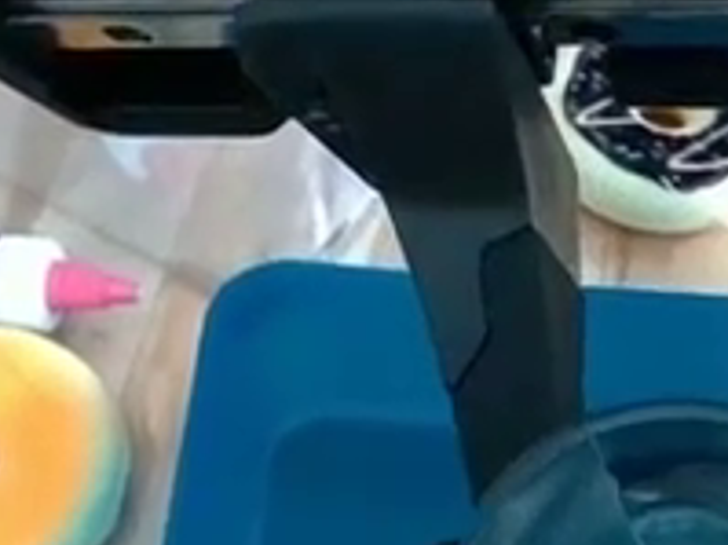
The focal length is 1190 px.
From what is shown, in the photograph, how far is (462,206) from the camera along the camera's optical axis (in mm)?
130

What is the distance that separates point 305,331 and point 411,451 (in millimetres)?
54

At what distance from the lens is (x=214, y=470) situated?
0.301 m

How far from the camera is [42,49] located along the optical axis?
0.164 m

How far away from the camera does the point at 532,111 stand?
0.431 ft

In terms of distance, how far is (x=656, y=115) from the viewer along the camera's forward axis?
0.383 m

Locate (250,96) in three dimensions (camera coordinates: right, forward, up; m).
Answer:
(-0.015, 0.174, 0.024)

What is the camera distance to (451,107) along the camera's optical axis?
0.414ft

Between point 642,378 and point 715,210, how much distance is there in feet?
0.284

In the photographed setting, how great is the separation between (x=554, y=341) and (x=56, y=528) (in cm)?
22.0

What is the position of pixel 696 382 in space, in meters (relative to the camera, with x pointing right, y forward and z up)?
(0.089, 0.309, -0.029)

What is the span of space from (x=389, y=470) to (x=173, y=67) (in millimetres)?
198

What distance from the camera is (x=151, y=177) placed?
1.314 feet

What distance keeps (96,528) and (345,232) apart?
123 millimetres

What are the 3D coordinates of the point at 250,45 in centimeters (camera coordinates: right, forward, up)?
(-1.1, 13.1, 2.3)

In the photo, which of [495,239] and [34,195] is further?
[34,195]

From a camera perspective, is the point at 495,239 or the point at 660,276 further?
the point at 660,276

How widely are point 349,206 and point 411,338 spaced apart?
0.289 ft

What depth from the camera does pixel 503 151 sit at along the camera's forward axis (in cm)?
12.7

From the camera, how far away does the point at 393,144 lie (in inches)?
5.11
